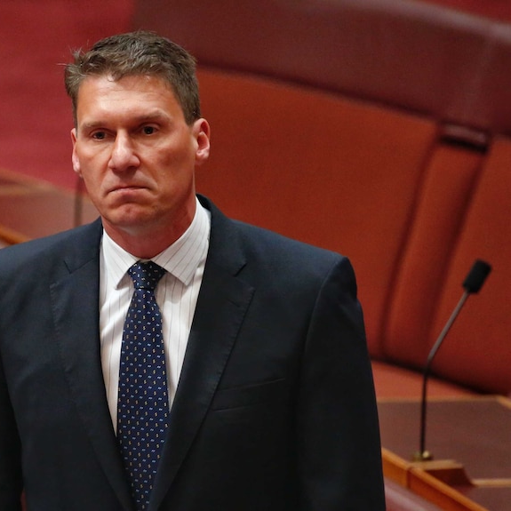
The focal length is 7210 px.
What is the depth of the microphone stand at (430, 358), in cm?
972.8
